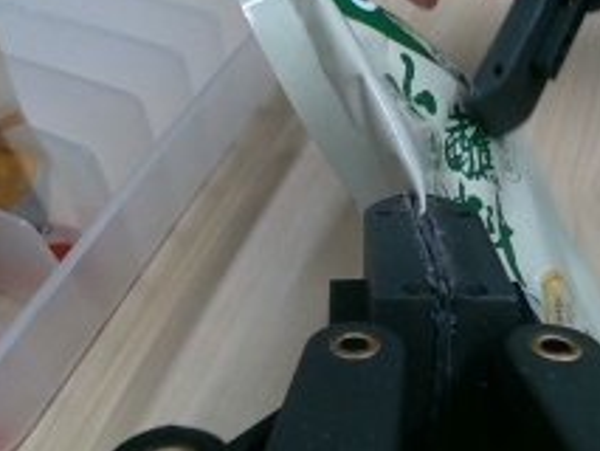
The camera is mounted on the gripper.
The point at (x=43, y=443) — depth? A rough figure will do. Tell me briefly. 198 millimetres.
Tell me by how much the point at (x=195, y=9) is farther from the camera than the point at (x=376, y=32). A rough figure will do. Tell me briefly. Around 169 millimetres, I think.
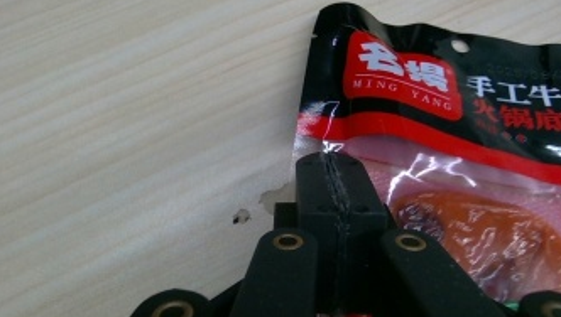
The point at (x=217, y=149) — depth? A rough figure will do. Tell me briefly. 138 millimetres.
